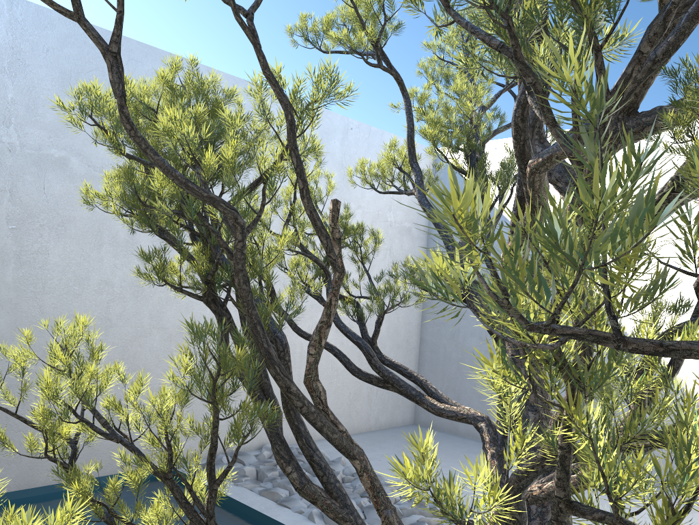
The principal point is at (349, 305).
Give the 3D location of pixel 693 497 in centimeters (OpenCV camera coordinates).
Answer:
(23, 13, 40)

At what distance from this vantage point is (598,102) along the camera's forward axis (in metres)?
0.33

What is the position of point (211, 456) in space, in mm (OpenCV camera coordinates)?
(-252, 275, 1108)

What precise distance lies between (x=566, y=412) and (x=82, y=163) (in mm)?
3735

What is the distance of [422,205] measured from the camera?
1959 millimetres

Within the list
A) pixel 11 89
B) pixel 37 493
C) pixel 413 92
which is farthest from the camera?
pixel 37 493

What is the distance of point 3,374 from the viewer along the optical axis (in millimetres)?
3384

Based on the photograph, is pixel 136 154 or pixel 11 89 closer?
pixel 136 154

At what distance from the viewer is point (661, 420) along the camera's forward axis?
2.15 ft

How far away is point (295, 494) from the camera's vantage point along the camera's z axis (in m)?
3.67

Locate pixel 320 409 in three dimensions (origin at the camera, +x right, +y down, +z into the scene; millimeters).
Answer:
(-53, 186, 1093)

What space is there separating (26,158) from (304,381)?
3.04 m

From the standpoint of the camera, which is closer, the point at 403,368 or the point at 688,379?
the point at 403,368

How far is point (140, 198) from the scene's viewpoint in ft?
4.24

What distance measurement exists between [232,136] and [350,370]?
1.02m

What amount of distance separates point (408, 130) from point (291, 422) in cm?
108

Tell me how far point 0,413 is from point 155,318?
1053 mm

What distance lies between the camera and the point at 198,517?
44.0 inches

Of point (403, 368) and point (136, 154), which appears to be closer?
point (136, 154)

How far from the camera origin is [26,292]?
344 centimetres

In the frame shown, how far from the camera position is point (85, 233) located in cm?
365

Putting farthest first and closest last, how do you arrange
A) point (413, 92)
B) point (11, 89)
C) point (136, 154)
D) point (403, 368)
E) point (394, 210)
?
point (394, 210) → point (11, 89) → point (413, 92) → point (403, 368) → point (136, 154)

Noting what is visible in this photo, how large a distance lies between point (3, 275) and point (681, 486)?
12.0 feet
